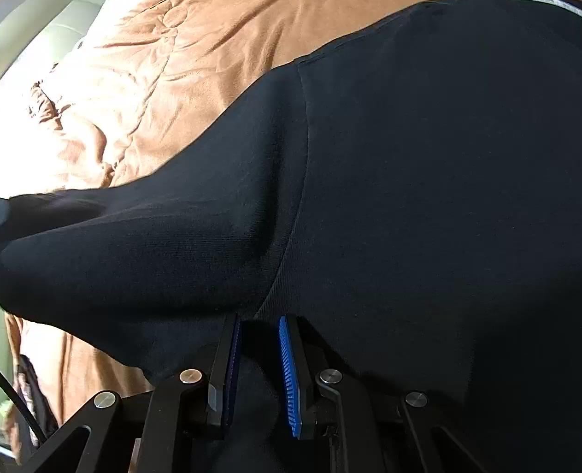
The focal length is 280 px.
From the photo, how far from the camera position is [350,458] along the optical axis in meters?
0.045

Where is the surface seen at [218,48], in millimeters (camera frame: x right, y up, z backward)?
(-78, 222, -274)

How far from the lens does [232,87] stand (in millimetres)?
235

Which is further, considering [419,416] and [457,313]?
[457,313]

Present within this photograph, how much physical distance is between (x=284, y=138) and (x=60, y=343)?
1.201 feet

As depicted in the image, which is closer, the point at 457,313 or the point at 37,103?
the point at 457,313

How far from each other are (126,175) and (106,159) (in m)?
0.108

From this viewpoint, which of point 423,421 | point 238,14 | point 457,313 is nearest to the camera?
point 423,421

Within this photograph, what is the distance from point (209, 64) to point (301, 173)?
0.759 ft

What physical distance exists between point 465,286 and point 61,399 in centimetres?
41.9

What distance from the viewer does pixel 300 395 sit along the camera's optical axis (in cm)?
6.9

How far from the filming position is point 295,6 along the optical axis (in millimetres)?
225

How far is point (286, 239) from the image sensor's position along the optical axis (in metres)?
0.135

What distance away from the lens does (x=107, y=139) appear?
0.372 meters

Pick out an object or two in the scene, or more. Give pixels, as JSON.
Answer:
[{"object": "shirt", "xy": [447, 169]}, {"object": "padded headboard", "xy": [9, 54]}]

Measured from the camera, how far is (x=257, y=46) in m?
0.238

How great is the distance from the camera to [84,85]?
40.4 cm

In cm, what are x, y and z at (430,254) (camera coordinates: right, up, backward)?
(6.0, -0.7, -11.1)
